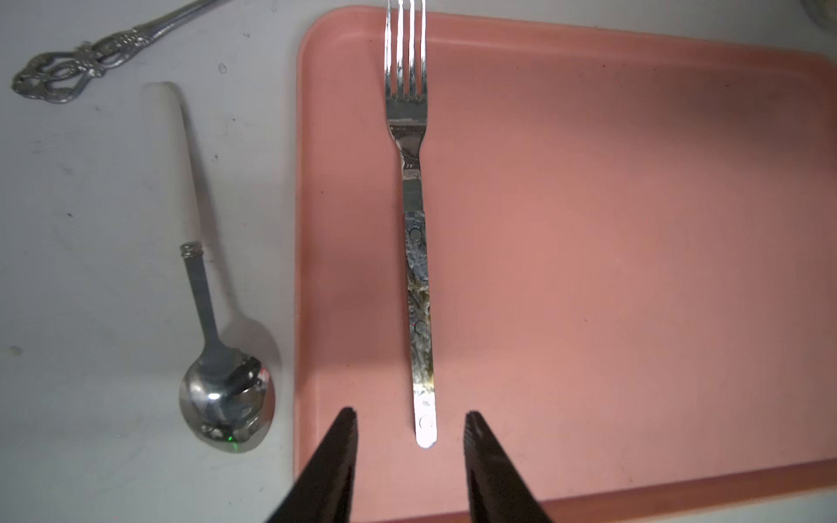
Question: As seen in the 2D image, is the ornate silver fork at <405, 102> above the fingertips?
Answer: Yes.

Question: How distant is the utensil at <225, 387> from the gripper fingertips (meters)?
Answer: 0.101 m, roughly.

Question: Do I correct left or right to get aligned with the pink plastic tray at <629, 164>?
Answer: Right, as far as I can tell.

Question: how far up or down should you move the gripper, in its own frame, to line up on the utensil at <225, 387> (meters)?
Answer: Move the gripper 0.028 m down.

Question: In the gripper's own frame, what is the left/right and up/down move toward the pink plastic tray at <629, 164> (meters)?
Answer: Move 0.140 m right and 0.051 m up.

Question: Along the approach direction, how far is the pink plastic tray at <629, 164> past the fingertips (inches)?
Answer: Around 5.2 in forward.

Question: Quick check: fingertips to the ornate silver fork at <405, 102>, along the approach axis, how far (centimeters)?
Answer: About 12.7 cm, forward only.

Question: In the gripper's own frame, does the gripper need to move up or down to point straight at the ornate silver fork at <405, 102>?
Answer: Move up.

